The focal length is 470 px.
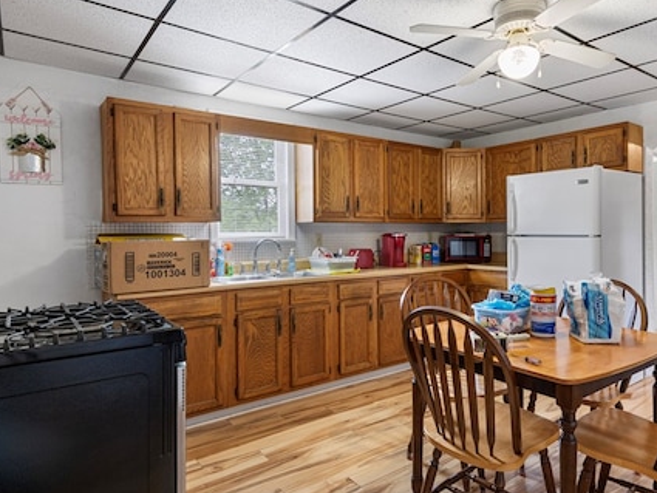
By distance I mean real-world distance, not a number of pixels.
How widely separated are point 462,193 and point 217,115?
252cm

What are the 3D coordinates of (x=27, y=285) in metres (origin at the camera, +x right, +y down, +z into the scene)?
(-1.83, 0.23, 3.14)

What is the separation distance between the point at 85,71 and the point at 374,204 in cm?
236

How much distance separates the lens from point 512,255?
383 centimetres

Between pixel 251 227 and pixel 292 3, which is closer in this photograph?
pixel 292 3

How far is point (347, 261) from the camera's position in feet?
13.1

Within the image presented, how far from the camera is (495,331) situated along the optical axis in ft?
6.81

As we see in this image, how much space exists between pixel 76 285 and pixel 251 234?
1.30 meters

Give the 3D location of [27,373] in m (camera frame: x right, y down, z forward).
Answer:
(-0.77, 0.33, 1.34)

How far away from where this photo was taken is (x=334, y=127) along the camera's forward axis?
14.3 ft

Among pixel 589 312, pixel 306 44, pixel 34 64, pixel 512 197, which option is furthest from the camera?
pixel 512 197

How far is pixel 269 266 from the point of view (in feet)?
13.4

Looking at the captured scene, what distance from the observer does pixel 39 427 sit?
136 cm

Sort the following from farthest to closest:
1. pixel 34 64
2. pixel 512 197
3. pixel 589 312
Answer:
pixel 512 197, pixel 34 64, pixel 589 312

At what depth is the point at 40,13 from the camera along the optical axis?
2.36 metres

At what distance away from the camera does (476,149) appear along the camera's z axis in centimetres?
460

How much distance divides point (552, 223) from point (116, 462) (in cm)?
325

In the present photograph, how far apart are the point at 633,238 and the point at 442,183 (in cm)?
185

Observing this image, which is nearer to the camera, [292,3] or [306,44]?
[292,3]

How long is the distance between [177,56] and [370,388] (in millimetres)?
2685

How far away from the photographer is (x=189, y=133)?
3.31 m

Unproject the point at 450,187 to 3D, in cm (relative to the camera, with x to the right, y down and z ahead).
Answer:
(128, -61, 472)

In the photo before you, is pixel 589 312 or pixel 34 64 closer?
pixel 589 312
